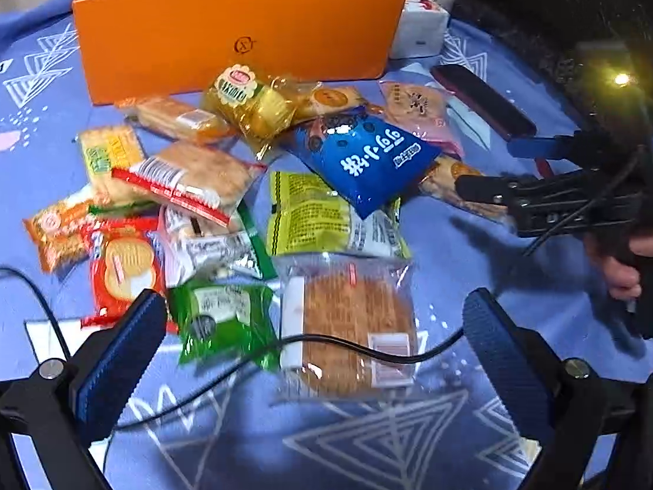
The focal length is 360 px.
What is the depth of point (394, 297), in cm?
20.7
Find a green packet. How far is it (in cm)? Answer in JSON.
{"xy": [226, 322], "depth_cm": 17.1}
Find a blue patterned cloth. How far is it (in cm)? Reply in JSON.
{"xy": [320, 452], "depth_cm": 15.9}
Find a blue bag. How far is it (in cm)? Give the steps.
Position in the image: (367, 164)
Edge pixels: (325, 116), (407, 188)
Apparent size = √((407 − 325)² + (188 − 116)²) = 109 px
True size ≈ 8.6 cm
Depth = focal length × true size / apparent size = 360 × 8.6 / 109 = 28.4 cm
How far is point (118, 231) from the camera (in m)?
0.209
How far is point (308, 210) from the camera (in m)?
0.250
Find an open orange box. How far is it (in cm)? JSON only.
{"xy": [238, 23], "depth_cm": 30.5}
